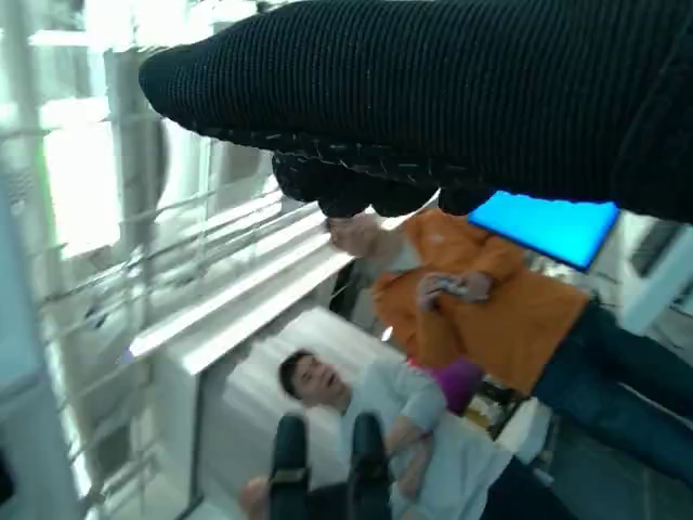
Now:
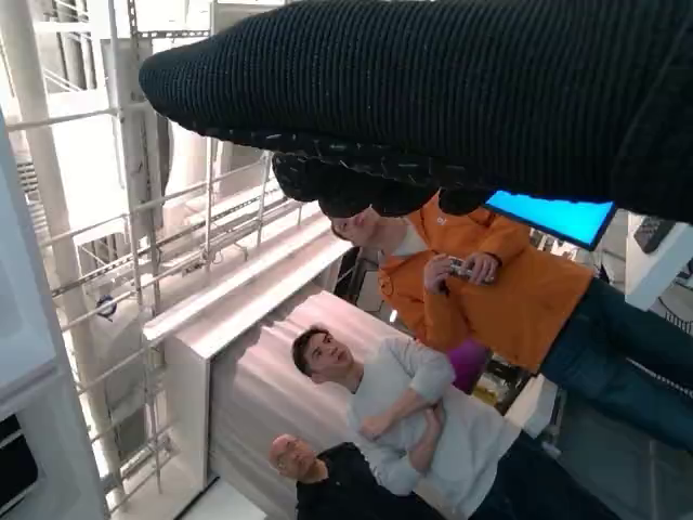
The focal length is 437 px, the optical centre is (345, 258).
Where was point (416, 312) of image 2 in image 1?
[409, 329]
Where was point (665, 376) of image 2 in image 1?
[660, 403]
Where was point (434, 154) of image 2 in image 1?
on the gripper
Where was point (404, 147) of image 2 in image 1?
on the gripper
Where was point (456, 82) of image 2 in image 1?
on the gripper
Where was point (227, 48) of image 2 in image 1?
on the gripper
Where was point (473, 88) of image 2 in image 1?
on the gripper
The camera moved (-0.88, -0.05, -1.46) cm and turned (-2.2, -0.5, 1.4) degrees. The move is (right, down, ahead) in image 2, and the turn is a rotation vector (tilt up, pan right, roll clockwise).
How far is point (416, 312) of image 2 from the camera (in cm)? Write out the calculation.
Same point in image 1: (409, 329)
Lens distortion: small
Without the rotation = (409, 329) rotated by (2.2, 0.5, -1.4) degrees = (414, 310)
Shift in x = 414 - 416 = -2 px, too small to triangulate
Depth: about 125.5 cm
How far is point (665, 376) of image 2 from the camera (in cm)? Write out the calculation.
Same point in image 1: (660, 403)
Lens distortion: small
Without the rotation = (660, 403) rotated by (2.2, 0.5, -1.4) degrees = (665, 378)
Shift in y = 378 - 376 = 2 px, too small to triangulate
Depth: about 103.4 cm
